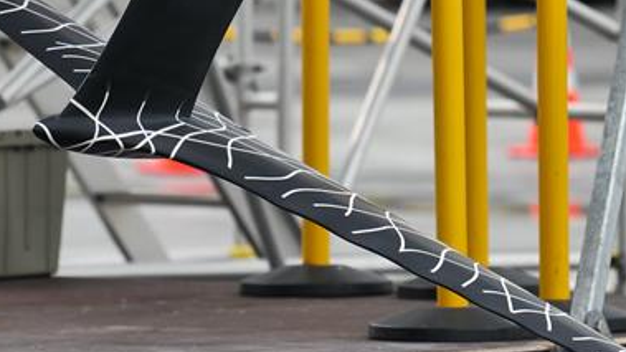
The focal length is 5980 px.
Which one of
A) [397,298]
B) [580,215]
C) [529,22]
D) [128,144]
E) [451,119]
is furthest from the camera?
[580,215]

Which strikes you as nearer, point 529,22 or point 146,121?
point 146,121

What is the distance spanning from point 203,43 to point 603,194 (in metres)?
2.09

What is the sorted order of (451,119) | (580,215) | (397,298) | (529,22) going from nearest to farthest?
(451,119)
(397,298)
(529,22)
(580,215)

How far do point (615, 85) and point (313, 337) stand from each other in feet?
4.51

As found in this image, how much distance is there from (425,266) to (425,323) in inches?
96.5

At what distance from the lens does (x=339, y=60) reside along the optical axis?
50.6 m

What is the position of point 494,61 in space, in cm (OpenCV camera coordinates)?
(149, -93, 4902)

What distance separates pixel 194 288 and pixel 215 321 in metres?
2.20

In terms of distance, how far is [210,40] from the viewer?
10.6 meters

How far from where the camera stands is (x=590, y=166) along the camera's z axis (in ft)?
107

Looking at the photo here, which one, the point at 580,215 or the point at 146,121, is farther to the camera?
the point at 580,215

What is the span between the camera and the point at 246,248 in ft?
74.8

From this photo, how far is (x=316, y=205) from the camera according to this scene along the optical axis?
34.7ft

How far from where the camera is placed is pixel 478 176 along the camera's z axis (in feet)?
43.3

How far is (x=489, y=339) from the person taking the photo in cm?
1294

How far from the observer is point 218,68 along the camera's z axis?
60.2ft

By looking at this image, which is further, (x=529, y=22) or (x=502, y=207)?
(x=502, y=207)

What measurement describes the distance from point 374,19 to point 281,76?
25.0 inches

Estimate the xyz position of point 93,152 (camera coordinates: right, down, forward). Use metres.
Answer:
(-0.39, -0.04, 10.64)

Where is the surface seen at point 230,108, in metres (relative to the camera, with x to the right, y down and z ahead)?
(-0.26, -0.21, 18.61)

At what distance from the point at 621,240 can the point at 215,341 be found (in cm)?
569

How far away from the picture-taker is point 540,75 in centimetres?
1312
